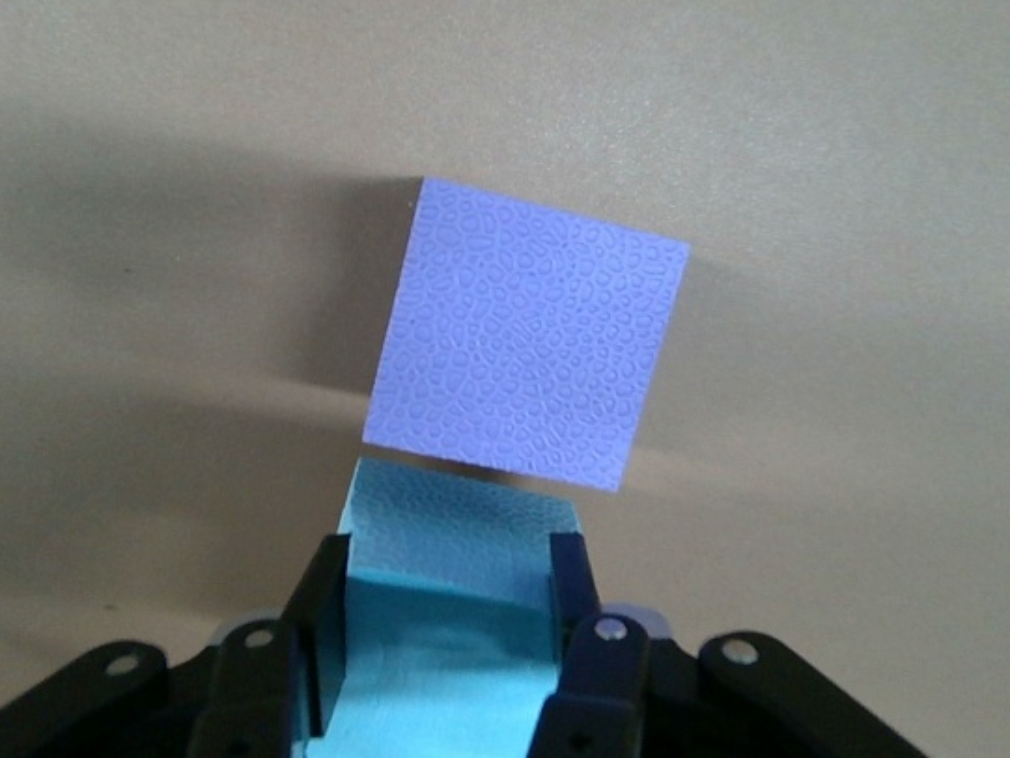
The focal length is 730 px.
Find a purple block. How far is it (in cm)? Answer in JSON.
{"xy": [531, 308], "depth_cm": 15.1}
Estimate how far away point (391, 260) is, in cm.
20.5
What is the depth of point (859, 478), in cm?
23.4
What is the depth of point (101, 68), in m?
0.188
